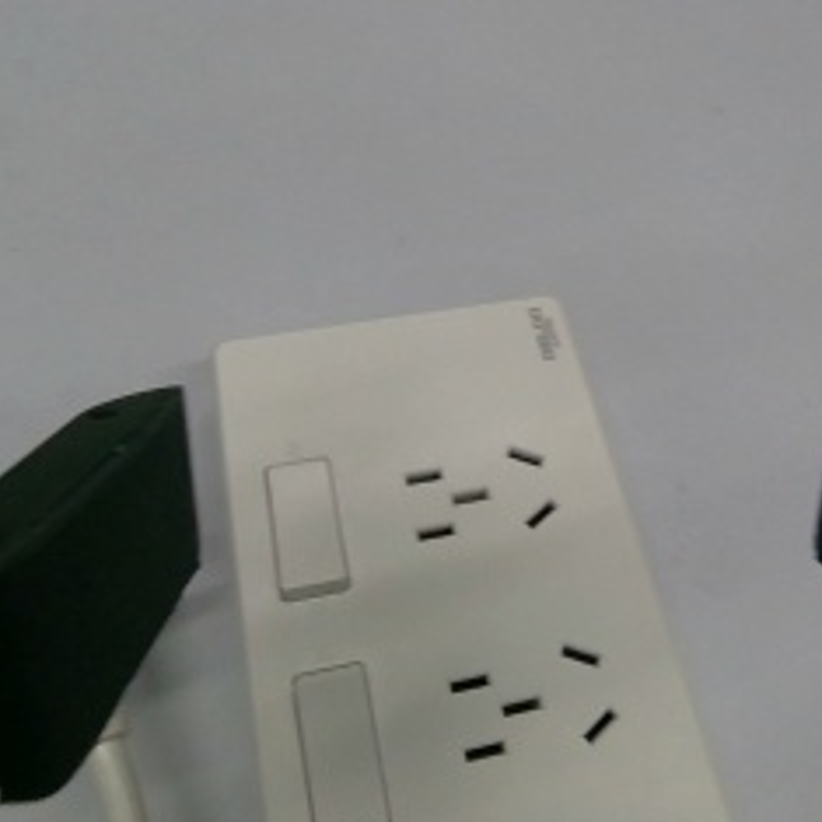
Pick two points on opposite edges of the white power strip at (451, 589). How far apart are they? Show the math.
True size ≈ 8.3 cm
Opposite edges: (241, 615), (644, 567)
Apparent size = √((644 − 241)² + (615 − 567)²) = 406 px
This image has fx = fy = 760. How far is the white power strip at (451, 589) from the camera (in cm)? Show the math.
Depth = focal length × true size / apparent size = 760 × 8.3 / 406 = 15.5 cm
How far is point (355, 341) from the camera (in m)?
0.179
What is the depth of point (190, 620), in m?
0.173
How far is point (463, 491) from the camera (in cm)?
16.5
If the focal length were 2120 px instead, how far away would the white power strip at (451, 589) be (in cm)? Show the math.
Depth = focal length × true size / apparent size = 2120 × 8.3 / 406 = 43.3 cm
